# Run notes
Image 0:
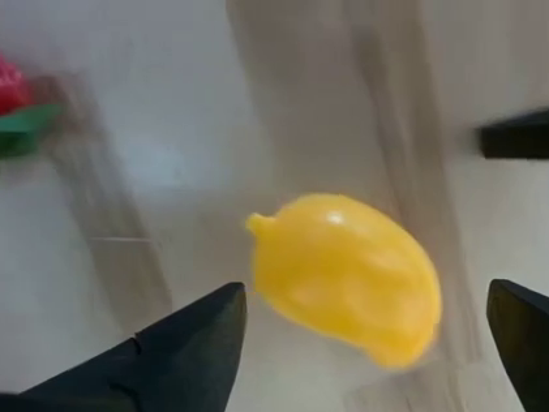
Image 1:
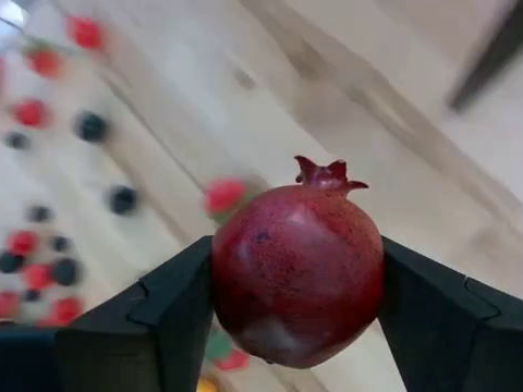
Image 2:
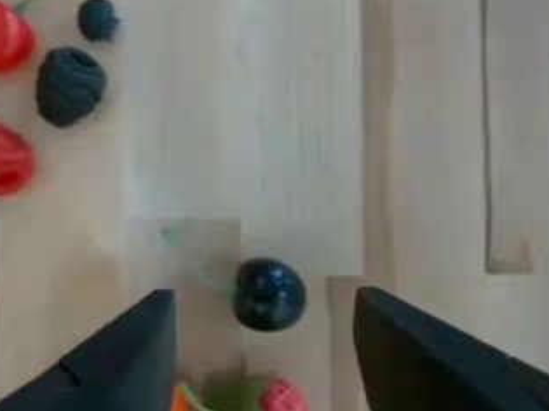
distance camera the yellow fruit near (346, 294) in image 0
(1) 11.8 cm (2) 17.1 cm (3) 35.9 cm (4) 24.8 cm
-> 1
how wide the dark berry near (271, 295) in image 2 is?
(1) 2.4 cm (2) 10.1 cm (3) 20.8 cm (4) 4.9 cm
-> 1
